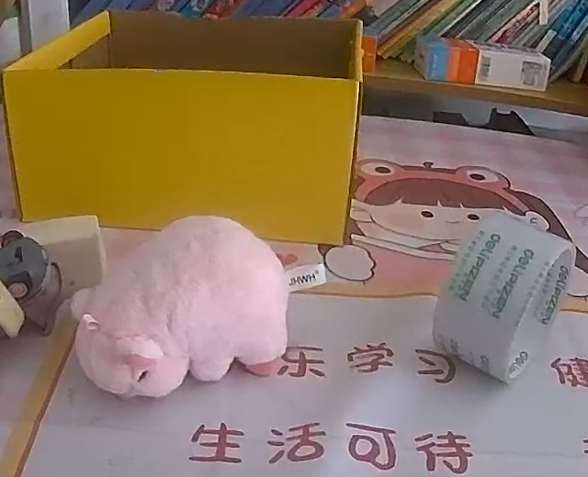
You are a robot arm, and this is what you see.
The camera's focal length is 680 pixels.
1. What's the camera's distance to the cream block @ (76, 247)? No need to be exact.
~391 mm
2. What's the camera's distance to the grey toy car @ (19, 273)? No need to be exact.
~340 mm
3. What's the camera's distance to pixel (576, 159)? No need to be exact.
~670 mm
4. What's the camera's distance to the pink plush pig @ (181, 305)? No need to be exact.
~303 mm
